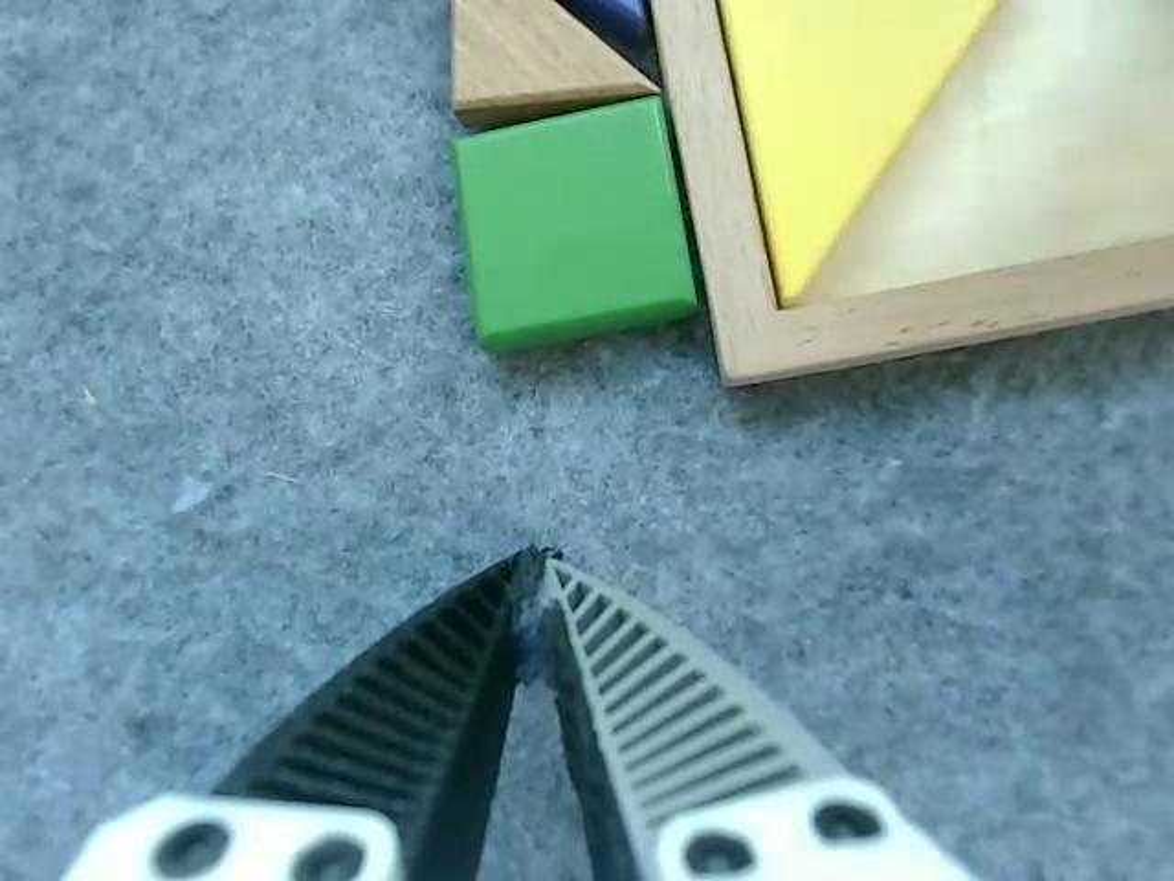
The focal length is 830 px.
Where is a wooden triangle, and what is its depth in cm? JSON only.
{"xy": [532, 55], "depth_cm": 13.2}
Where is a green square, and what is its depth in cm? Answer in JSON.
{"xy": [571, 221], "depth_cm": 12.9}
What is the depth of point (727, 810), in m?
0.074
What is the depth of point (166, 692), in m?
0.139
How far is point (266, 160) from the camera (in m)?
0.147
